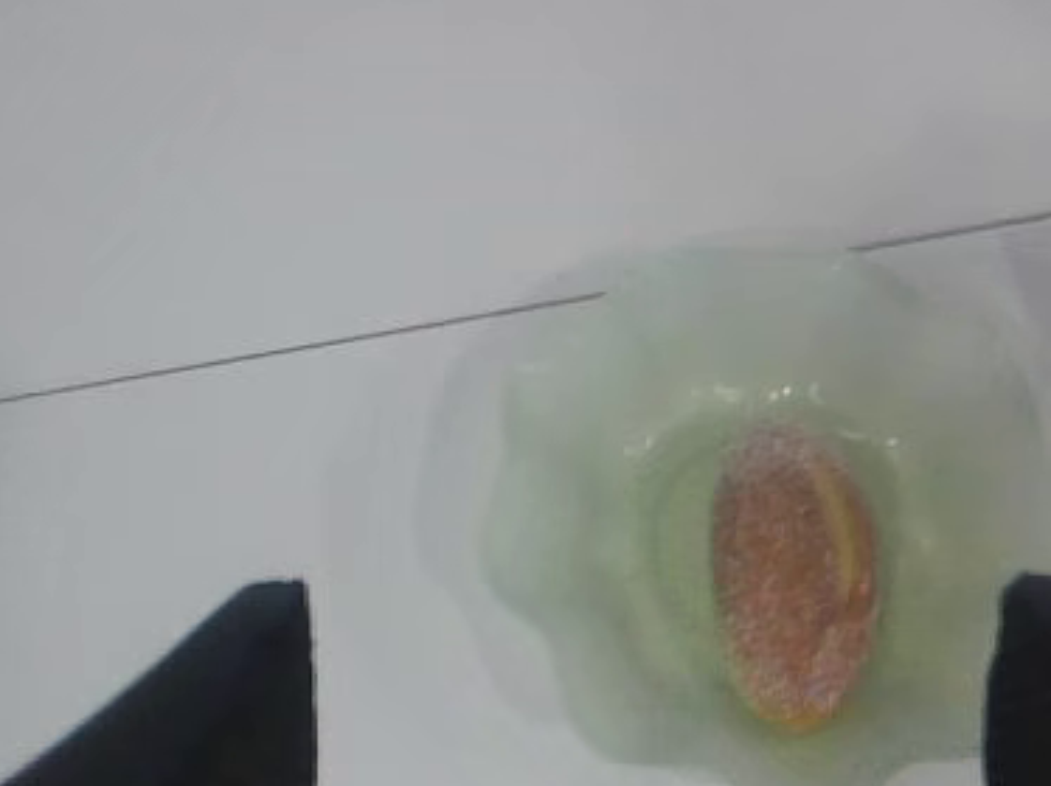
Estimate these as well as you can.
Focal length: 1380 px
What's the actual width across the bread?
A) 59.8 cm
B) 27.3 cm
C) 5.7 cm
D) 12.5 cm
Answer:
C) 5.7 cm
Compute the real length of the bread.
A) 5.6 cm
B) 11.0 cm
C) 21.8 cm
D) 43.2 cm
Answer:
B) 11.0 cm
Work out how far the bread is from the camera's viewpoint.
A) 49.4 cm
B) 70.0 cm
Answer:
A) 49.4 cm
